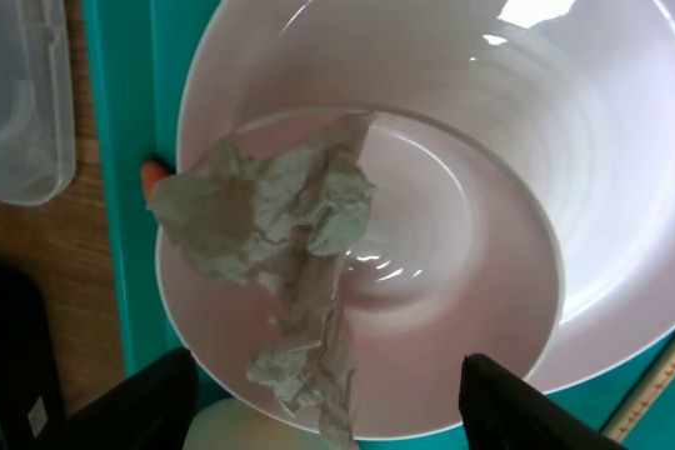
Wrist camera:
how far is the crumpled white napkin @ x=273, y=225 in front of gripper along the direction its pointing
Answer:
33 mm or so.
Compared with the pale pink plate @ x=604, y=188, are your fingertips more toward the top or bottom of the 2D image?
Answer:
The fingertips are closer to the bottom edge than the pale pink plate @ x=604, y=188.
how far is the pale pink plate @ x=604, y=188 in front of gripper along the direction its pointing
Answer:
62 mm or so.
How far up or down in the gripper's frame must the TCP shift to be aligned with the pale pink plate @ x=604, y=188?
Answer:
The up/down offset of the pale pink plate @ x=604, y=188 from the tool axis, in the end effector's frame, is 22 mm up.
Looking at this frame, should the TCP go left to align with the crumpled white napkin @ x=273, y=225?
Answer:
yep
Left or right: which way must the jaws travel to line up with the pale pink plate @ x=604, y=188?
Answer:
Should be right.
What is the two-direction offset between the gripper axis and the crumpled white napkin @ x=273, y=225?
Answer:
Shift 15 mm to the left and 22 mm up.
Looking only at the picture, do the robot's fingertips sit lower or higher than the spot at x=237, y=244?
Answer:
In the picture, the robot's fingertips appear lower than the spot at x=237, y=244.
